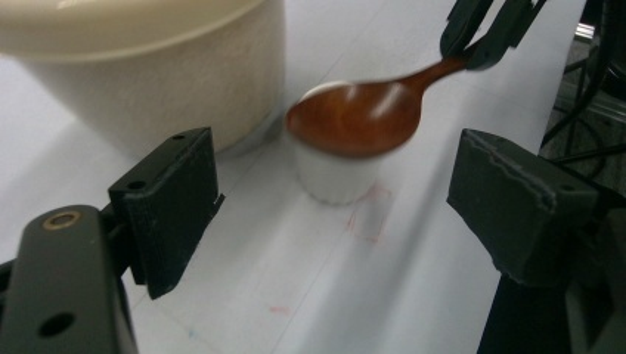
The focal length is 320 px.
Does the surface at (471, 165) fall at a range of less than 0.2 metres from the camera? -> yes
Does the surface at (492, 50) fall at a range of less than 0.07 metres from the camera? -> no
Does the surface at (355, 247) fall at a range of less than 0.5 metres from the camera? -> yes
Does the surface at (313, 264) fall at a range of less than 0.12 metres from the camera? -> no
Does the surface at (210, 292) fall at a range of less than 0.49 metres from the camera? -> yes
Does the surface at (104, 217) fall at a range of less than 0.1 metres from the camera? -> yes
